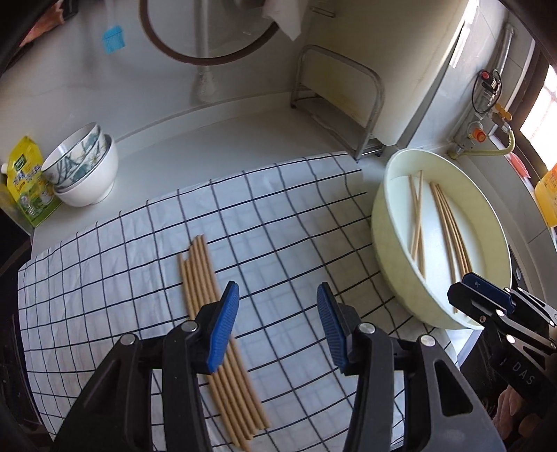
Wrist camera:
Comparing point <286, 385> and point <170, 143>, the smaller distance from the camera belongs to point <286, 385>.
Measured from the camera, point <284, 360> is 19 centimetres away.
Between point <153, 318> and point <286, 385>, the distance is 16 centimetres.
